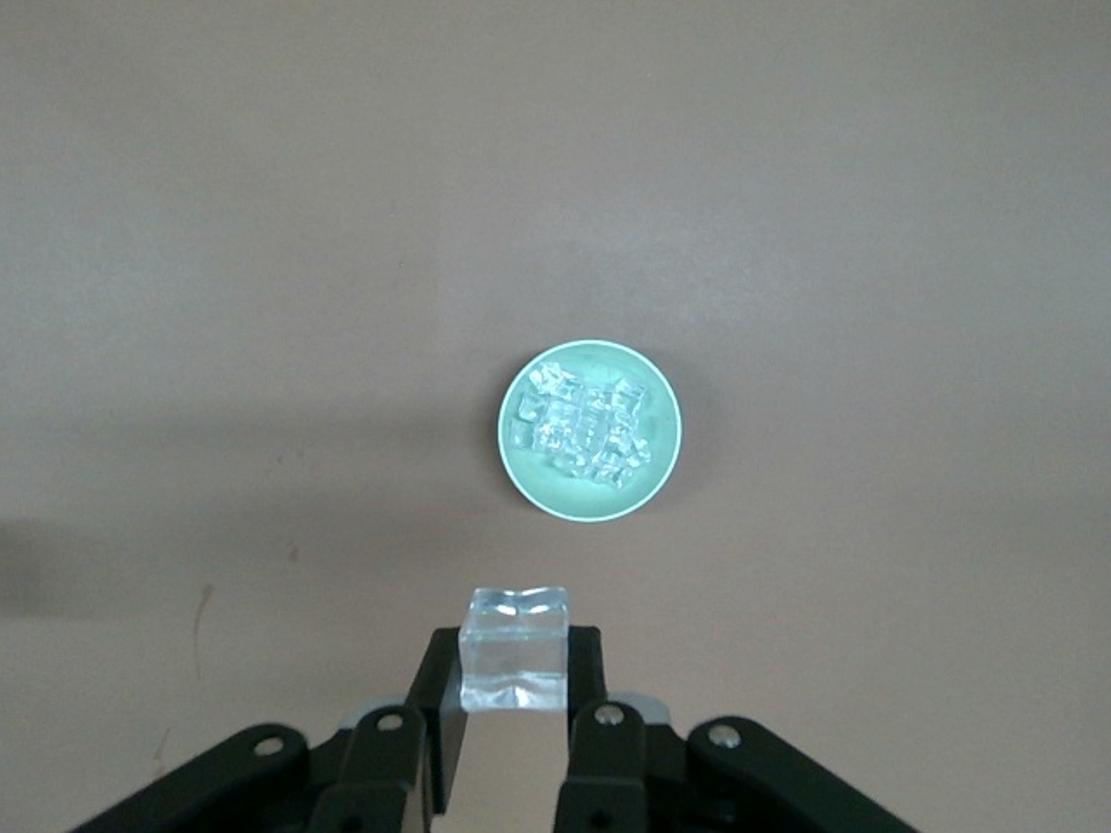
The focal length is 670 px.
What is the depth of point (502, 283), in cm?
52.9
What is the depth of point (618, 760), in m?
0.104
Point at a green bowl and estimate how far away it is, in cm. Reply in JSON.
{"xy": [573, 498], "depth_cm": 52.3}
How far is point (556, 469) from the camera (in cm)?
52.6
